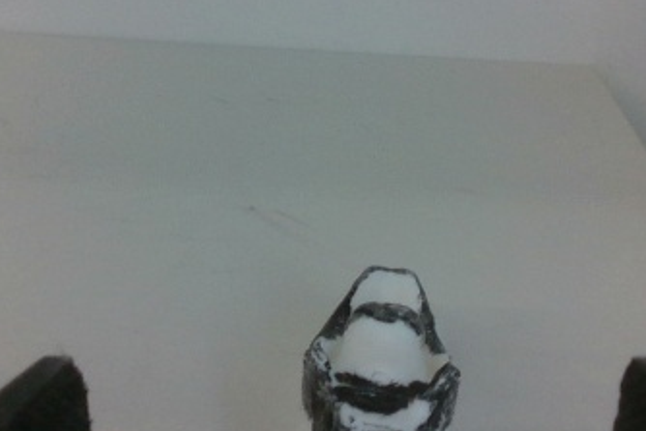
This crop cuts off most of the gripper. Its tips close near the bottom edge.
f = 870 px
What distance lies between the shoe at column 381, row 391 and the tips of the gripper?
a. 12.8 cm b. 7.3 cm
a. 12.8 cm
